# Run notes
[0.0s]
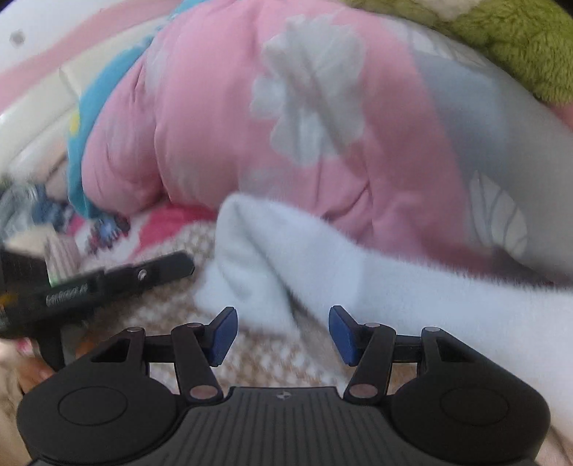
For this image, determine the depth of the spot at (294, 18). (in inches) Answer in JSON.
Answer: {"answer_in": 5.5}
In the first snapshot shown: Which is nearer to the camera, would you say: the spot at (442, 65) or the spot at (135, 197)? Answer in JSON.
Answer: {"answer": "spot at (442, 65)"}
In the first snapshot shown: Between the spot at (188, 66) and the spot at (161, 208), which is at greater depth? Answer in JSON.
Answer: {"answer": "spot at (161, 208)"}
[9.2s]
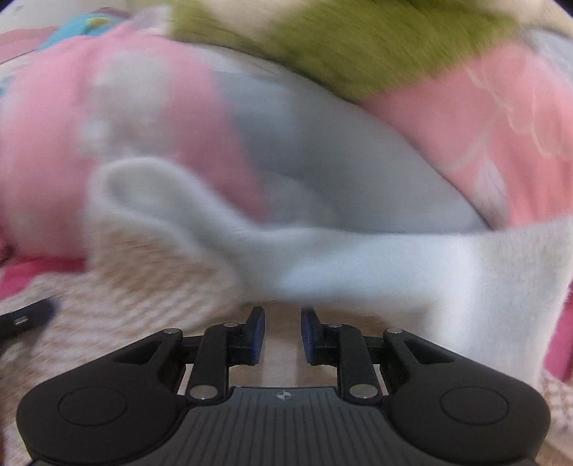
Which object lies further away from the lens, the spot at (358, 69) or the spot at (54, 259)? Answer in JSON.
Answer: {"answer": "spot at (54, 259)"}
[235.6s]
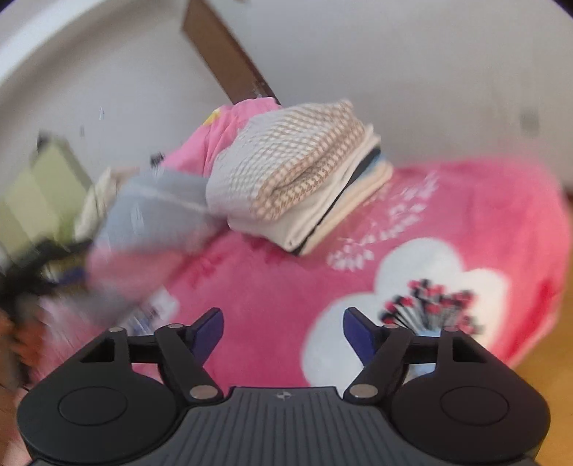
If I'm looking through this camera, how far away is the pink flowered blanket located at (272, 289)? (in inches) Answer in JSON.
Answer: {"answer_in": 13.5}
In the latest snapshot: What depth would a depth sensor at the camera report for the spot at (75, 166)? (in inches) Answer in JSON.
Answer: {"answer_in": 71.5}
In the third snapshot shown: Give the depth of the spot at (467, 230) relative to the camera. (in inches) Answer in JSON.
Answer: {"answer_in": 9.4}
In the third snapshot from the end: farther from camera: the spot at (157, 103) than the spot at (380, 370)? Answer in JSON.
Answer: {"answer": true}
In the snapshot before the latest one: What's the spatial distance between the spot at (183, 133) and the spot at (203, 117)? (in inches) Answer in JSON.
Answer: {"answer_in": 0.6}
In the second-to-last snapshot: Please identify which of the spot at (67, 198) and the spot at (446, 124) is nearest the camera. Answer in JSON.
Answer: {"answer": "spot at (446, 124)"}
